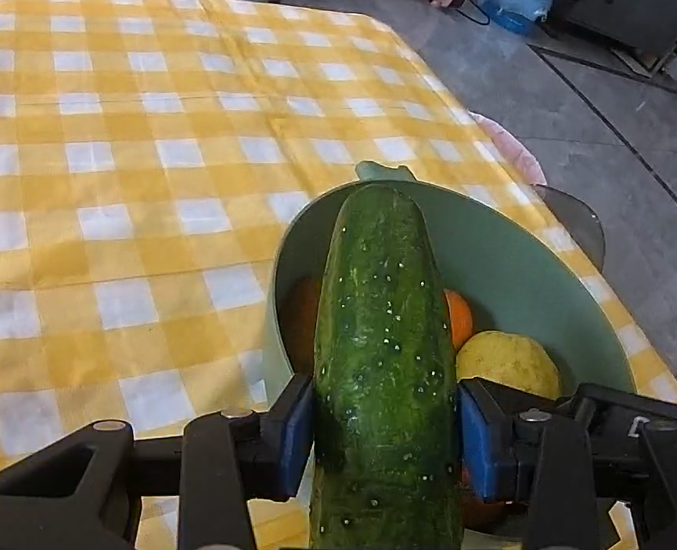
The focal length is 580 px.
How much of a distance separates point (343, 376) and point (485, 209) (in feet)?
0.678

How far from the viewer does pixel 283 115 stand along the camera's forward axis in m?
0.438

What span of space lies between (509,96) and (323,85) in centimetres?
144.1

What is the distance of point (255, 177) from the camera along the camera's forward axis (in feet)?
1.240

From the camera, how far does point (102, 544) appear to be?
6.2 cm

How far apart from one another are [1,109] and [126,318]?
0.179 m

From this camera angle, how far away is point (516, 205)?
0.493 m

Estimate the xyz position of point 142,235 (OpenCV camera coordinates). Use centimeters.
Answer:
(-10.8, -2.1, 31.1)

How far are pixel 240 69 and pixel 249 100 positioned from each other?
0.045 meters

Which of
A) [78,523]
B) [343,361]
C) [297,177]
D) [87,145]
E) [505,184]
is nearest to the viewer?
[78,523]

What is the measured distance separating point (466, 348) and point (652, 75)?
3.537 metres

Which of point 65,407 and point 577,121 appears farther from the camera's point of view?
point 577,121

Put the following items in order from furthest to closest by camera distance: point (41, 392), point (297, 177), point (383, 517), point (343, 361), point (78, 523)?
point (297, 177)
point (41, 392)
point (343, 361)
point (383, 517)
point (78, 523)

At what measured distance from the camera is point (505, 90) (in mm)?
1778

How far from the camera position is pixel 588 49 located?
2.729 m

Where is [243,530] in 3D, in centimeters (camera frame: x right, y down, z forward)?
(-1.3, 3.3, 7.0)

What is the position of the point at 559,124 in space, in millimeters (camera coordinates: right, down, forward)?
(727, -499, 1794)

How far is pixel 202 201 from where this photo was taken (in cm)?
34.6

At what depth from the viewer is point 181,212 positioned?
33.3cm

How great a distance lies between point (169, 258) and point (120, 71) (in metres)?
0.179

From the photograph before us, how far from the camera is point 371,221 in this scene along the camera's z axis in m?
0.174

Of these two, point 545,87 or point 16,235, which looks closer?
point 16,235

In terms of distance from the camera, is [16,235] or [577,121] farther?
[577,121]
